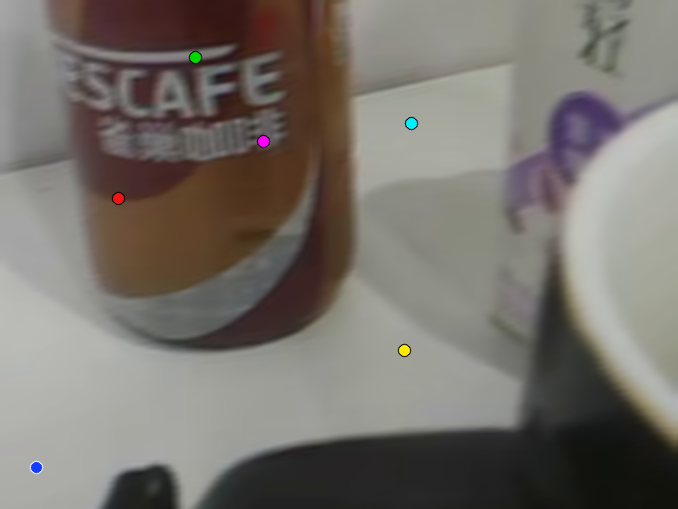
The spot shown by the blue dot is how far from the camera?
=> Along the camera's viewing axis, the spot shown by the blue dot is 19.8 cm out.
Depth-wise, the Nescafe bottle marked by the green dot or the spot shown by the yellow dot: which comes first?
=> Looking at the Nescafe bottle marked by the green dot and the spot shown by the yellow dot, the camera sits closer to the Nescafe bottle marked by the green dot.
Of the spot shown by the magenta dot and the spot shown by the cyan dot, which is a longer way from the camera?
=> Seen from the camera, of the spot shown by the magenta dot and the spot shown by the cyan dot the further one is the spot shown by the cyan dot.
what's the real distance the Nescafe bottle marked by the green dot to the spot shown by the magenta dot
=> The Euclidean distance from the Nescafe bottle marked by the green dot to the spot shown by the magenta dot measures 2.0 cm.
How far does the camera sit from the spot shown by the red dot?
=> Measured from the camera, the spot shown by the red dot is 21.1 cm away.
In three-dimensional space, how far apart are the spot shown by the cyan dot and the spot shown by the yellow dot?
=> The straight-line distance between the spot shown by the cyan dot and the spot shown by the yellow dot is 10.3 cm.
